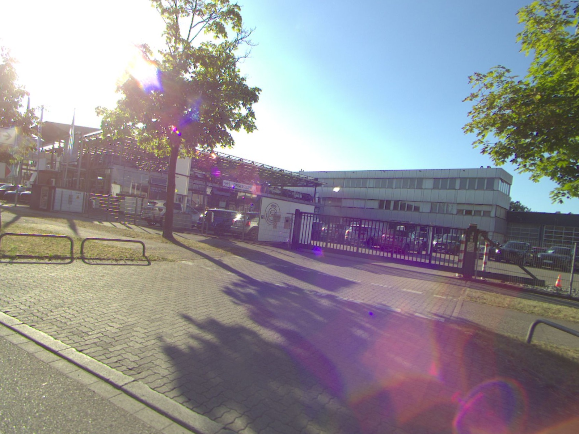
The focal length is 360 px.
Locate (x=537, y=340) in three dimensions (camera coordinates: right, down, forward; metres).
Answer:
(3.87, 1.87, 5.77)

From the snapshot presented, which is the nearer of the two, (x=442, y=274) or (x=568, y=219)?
(x=442, y=274)

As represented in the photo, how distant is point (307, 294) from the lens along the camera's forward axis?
24.3 ft

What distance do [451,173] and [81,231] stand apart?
53.0 metres

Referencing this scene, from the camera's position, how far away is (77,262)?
795 centimetres

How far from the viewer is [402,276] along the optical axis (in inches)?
459

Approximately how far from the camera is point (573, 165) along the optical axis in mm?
8552

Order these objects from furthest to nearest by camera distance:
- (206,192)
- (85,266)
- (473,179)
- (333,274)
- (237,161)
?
(473,179), (237,161), (206,192), (333,274), (85,266)

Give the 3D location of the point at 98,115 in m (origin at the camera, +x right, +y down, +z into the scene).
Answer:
(-7.53, -3.83, 13.75)

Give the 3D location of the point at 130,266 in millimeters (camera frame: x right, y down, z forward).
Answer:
(-3806, 1127, 8324)

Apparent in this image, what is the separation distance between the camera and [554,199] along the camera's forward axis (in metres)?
8.77

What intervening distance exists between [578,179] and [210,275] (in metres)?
9.23

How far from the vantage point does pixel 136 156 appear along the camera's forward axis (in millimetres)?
49887

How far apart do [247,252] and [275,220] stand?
3028mm

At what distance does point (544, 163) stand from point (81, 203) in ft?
90.4

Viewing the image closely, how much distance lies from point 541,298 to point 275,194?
45875mm

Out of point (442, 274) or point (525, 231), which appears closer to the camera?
point (442, 274)

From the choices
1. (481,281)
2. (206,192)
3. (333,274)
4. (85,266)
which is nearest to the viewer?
(85,266)

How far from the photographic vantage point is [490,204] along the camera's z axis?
51.5 m

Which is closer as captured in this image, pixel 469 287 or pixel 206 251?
pixel 469 287

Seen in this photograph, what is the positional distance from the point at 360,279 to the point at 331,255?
16.7 ft

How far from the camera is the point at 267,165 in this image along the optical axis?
54.7 meters

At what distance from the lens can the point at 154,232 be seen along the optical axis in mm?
17540
